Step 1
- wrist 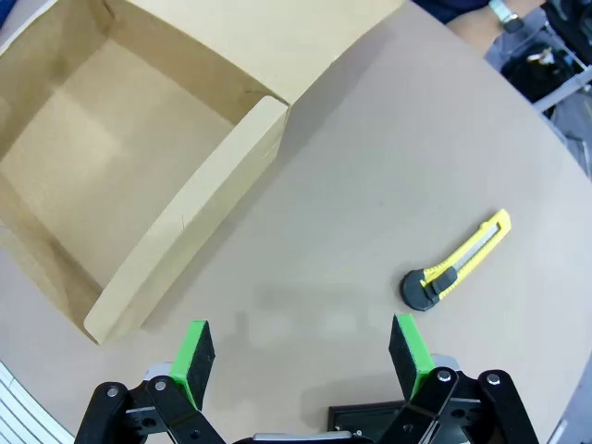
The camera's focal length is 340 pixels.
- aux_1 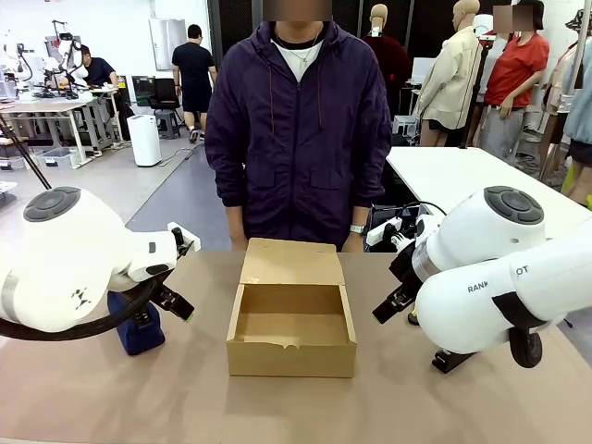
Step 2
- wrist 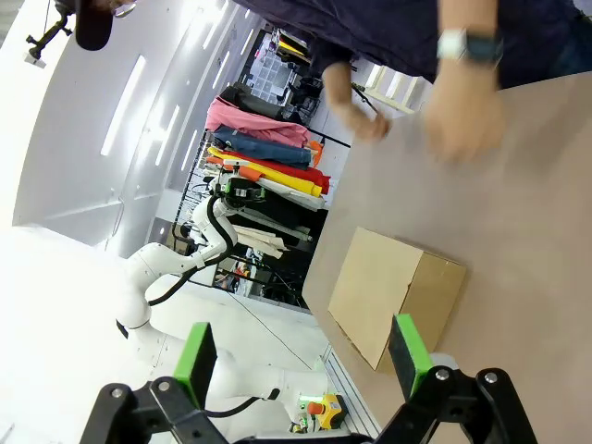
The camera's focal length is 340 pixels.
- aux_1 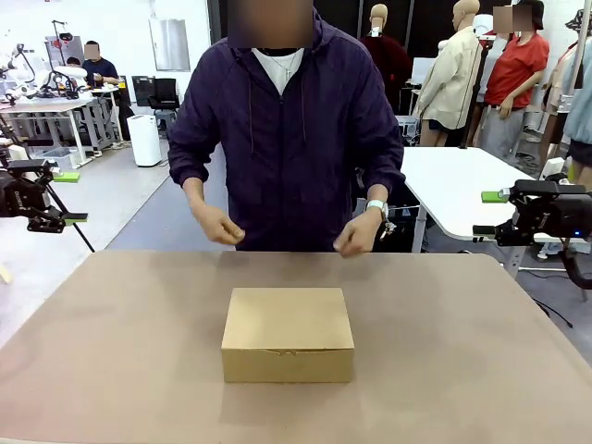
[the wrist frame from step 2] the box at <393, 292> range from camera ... 18.1 inches
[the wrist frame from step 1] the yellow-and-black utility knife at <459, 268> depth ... 11.1 inches
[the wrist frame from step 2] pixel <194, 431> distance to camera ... 3.4 inches
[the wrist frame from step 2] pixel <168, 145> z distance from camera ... 211.9 inches
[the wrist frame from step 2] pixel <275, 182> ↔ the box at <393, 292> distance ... 63.0 inches
